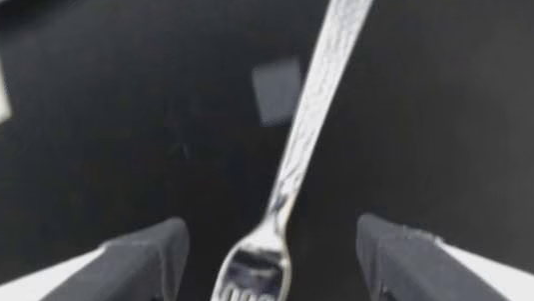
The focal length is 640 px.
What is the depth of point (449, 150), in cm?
25.5
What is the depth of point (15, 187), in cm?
24.0
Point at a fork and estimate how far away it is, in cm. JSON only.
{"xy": [269, 256], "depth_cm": 24.9}
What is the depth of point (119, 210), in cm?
24.4
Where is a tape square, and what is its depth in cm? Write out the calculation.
Position in the image: (276, 91)
Edges: (273, 62), (285, 122)
Apparent span = √((285 − 273)² + (122 − 62)²) = 61 px
Real span ≈ 2.4 cm
Distance = focal length × real span / apparent span = 640 × 2.4 / 61 = 25.2 cm
